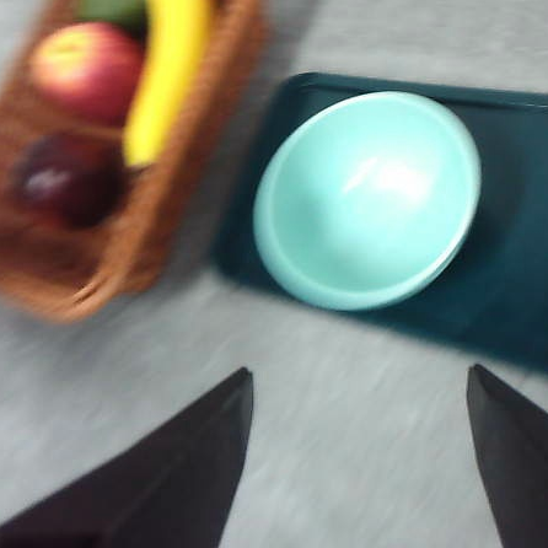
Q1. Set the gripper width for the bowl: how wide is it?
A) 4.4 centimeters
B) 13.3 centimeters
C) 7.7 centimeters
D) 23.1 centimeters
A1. B

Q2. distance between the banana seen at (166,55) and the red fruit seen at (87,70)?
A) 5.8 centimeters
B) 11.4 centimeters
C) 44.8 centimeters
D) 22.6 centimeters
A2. A

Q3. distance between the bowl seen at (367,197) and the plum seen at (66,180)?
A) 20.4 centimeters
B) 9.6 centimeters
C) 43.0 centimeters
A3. A

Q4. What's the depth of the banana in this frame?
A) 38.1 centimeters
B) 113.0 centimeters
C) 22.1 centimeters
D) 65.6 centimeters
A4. A

